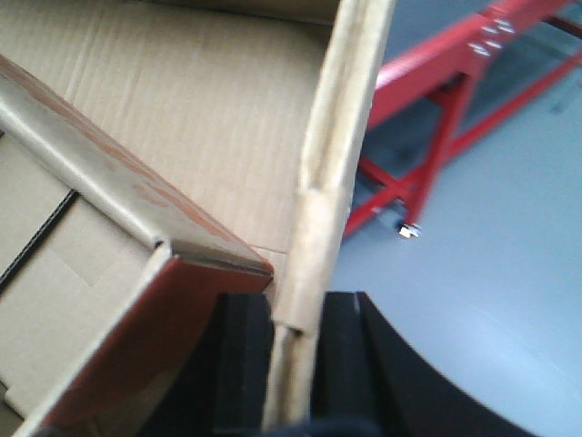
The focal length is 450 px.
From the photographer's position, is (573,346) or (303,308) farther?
(573,346)

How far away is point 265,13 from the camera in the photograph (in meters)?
0.292

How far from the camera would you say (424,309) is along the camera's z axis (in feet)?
3.552

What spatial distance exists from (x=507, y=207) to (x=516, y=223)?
42mm

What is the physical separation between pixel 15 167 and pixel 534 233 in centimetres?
108.3

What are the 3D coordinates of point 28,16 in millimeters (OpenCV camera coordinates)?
(-184, -132, 317)

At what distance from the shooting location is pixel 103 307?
0.231 m

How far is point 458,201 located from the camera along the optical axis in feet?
3.531

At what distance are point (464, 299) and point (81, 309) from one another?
0.998 metres

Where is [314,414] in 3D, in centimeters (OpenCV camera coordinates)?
(0.5, 4.0, 8.5)

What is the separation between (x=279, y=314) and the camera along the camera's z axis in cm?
9.5

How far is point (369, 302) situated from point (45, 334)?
20.8 centimetres

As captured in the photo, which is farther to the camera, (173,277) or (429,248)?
(429,248)

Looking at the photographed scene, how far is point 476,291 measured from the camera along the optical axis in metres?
1.070

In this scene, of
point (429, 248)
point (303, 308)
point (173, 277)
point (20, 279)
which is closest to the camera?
point (303, 308)

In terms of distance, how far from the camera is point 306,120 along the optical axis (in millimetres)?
273

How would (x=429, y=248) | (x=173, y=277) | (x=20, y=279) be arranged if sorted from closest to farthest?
(x=173, y=277) < (x=20, y=279) < (x=429, y=248)

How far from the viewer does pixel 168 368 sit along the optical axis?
0.643 feet

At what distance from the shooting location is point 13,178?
10.65 inches

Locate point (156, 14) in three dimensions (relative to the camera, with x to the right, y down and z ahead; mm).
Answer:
(-92, -130, 310)

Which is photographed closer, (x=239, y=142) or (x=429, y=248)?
(x=239, y=142)

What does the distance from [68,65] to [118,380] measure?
0.758 feet

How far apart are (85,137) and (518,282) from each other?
107.6 centimetres
